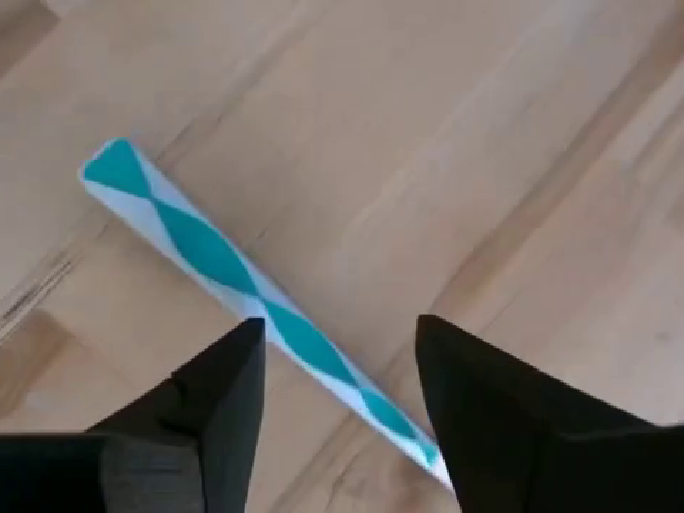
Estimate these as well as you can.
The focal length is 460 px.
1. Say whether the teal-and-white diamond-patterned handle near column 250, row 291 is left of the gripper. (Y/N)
Y
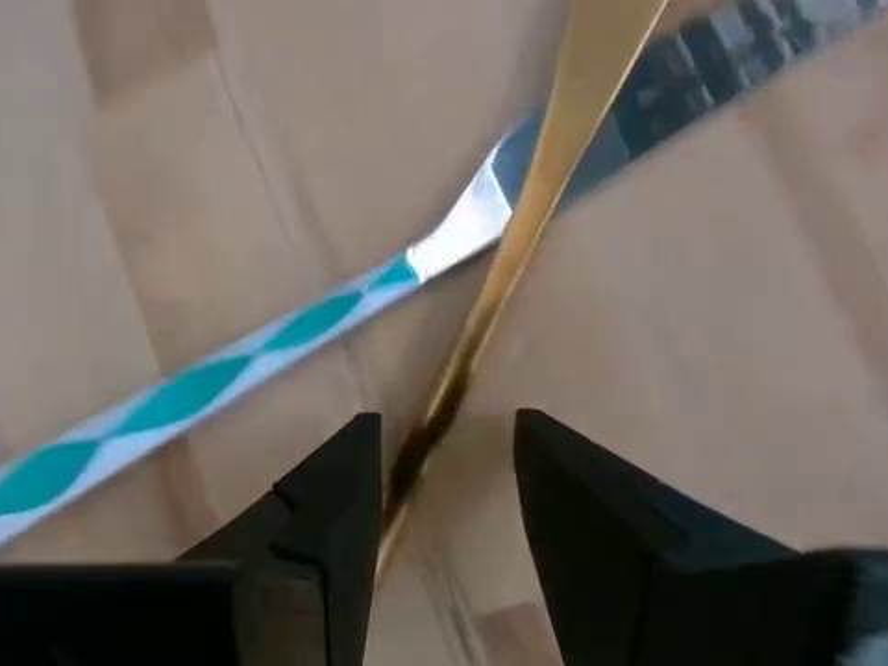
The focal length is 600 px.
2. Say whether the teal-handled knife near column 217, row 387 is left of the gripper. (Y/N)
Y
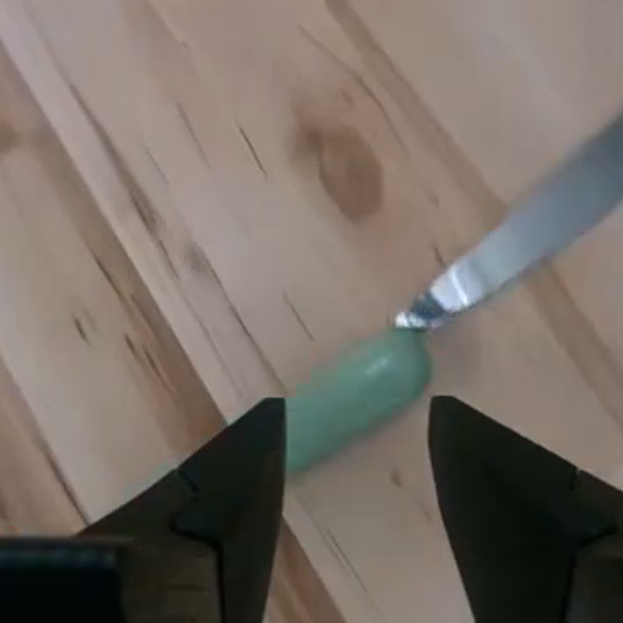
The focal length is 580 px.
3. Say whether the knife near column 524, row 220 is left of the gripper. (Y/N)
N
